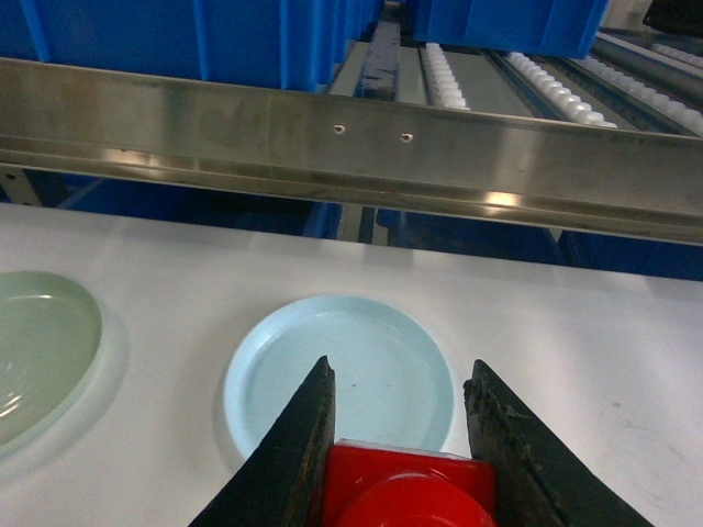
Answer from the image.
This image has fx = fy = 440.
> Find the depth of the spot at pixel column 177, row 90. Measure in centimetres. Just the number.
35.7
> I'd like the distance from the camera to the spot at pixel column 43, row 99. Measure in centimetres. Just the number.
37.1
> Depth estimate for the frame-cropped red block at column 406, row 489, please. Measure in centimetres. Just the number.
7.0
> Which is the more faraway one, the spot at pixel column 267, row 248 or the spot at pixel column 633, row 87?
spot at pixel column 633, row 87
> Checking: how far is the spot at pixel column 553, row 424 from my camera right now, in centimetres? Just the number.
36.7
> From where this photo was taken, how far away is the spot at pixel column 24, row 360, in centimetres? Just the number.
35.9
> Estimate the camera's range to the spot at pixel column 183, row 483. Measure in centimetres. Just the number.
30.9
